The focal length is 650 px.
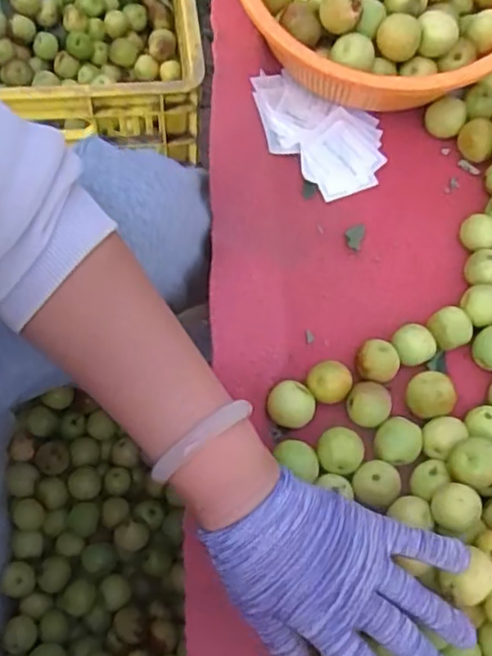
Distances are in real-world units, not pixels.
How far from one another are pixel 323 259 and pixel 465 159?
0.162 meters

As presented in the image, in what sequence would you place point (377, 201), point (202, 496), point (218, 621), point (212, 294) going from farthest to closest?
point (377, 201)
point (212, 294)
point (218, 621)
point (202, 496)

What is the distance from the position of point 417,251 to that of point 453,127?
128mm

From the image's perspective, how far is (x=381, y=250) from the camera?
1.820 feet

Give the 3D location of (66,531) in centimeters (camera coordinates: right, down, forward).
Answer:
(-17.8, 20.2, 63.0)

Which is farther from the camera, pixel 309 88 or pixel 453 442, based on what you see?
pixel 309 88

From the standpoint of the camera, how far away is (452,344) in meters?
0.510

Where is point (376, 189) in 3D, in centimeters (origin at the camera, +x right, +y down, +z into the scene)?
(11.4, -12.0, 58.3)

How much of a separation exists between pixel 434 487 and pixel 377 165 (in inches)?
11.37

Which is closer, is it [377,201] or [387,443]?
[387,443]

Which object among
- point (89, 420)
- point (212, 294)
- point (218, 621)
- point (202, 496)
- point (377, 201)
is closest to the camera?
point (202, 496)

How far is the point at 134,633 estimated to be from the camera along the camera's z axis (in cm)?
58.8

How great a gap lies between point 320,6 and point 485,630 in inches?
18.54

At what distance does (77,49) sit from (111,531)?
1.975 ft

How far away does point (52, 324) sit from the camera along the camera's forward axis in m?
0.374

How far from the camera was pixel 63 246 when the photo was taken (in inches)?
14.48

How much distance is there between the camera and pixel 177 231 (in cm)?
48.4

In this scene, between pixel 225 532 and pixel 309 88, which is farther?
pixel 309 88

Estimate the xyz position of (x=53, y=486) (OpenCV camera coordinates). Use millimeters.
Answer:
(-192, 159, 636)

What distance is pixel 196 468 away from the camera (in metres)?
0.370

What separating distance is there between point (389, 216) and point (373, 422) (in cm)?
19.1

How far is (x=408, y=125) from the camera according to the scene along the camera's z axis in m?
0.613

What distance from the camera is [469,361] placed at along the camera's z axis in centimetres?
52.1
